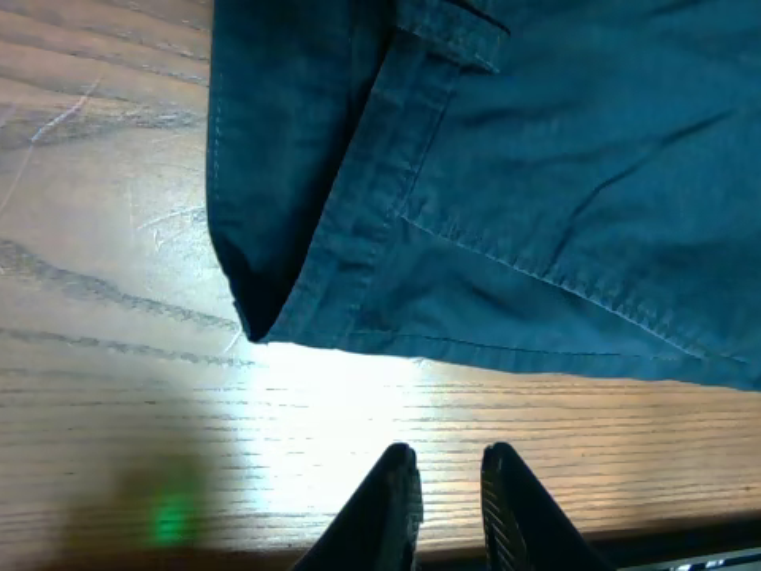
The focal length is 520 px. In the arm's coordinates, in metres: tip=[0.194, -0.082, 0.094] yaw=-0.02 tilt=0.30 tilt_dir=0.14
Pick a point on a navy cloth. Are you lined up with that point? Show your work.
Navy cloth: pixel (582, 187)
Where the gripper would land: (372, 288)
Offset right in the picture ≈ 0.078 m
Offset up in the picture ≈ 0.029 m
Picture right, in the arm's axes = (cos(yaw), sin(yaw)) = (cos(-0.02), sin(-0.02)) = (1.000, -0.020)
Picture up, in the arm's axes = (-sin(yaw), cos(yaw)) = (0.020, 1.000)
Move = offset right × picture right + offset up × picture up = 0.078 × (1.000, -0.020) + 0.029 × (0.020, 1.000) = (0.079, 0.027) m
Target = tip + move = (0.194, -0.082) + (0.079, 0.027) = (0.273, -0.055) m
Distance to move = √(0.079² + 0.027²) = 0.083 m
Lined up (within 0.02 m)? 0.083 ≥ 0.02, so no
